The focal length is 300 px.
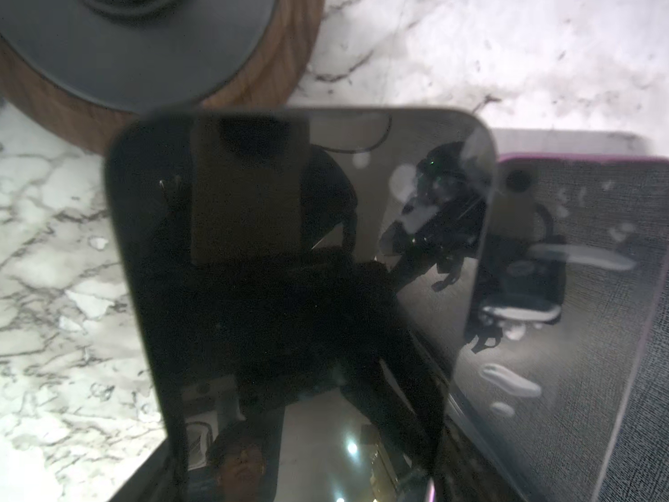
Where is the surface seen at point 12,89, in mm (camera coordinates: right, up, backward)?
(-78, 37, -68)

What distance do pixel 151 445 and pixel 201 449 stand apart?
5.5 cm

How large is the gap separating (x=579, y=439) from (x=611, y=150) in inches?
3.89

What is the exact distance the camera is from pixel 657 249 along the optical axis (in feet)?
0.348

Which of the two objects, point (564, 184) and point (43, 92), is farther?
point (564, 184)

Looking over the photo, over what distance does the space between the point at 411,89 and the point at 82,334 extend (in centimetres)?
12.4

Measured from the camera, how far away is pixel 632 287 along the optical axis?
0.108m

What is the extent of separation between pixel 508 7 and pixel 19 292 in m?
0.164

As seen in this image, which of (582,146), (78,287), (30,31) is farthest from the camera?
(582,146)

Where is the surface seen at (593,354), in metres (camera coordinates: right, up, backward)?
(0.089, -0.034, -0.112)

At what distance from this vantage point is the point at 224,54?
2.87 inches

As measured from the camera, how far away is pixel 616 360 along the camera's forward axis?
0.114m

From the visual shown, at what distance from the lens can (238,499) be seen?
2.79 inches

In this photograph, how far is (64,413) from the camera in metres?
0.093

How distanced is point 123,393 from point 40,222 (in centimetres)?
5.6

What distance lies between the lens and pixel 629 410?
0.121 m

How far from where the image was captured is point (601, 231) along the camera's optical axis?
101mm

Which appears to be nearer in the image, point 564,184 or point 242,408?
point 242,408

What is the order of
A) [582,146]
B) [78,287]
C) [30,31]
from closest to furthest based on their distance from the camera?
[30,31], [78,287], [582,146]

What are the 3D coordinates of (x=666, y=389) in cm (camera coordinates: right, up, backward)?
(12.4, -4.8, -12.2)

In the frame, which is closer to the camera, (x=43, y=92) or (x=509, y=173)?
(x=43, y=92)

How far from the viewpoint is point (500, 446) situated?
0.376ft
